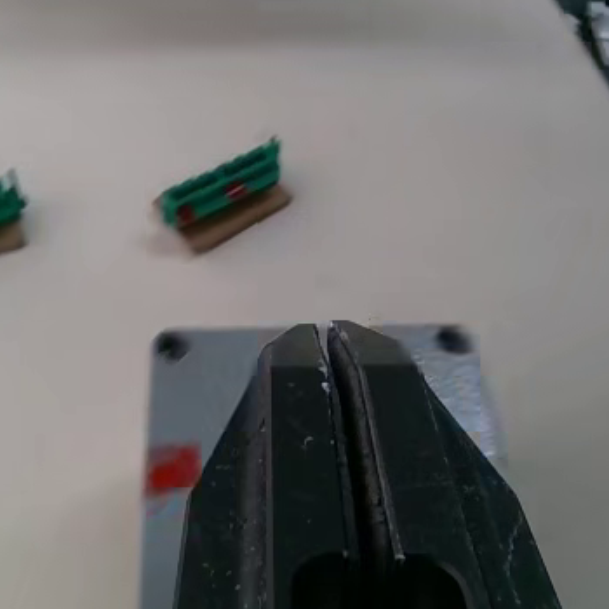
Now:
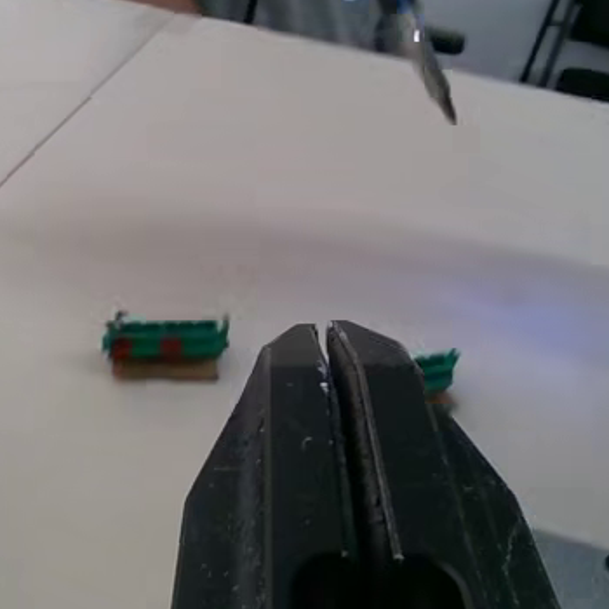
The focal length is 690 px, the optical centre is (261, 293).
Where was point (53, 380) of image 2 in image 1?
out of view
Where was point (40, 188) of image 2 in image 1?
out of view
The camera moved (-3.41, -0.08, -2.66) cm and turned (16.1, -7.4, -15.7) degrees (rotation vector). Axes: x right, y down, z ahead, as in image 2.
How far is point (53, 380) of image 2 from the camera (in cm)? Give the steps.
Same point in image 1: out of view, so can't triangulate
Depth by eye ≈ 24.5 cm
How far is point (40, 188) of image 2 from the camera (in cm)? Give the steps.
Same point in image 1: out of view, so can't triangulate
Depth by eye ≈ 34.1 cm
